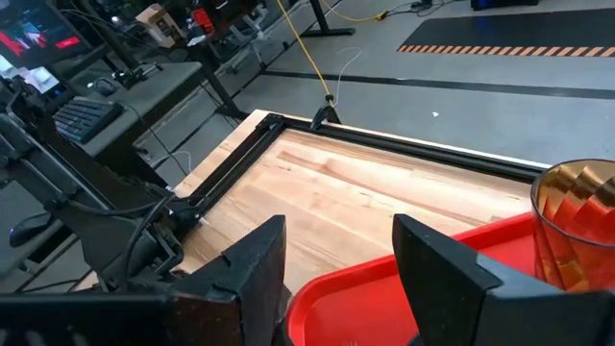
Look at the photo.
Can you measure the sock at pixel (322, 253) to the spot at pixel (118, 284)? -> I can't tell, because I don't see any sock.
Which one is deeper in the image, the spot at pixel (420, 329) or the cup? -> the cup
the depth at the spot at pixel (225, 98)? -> 2.815 m
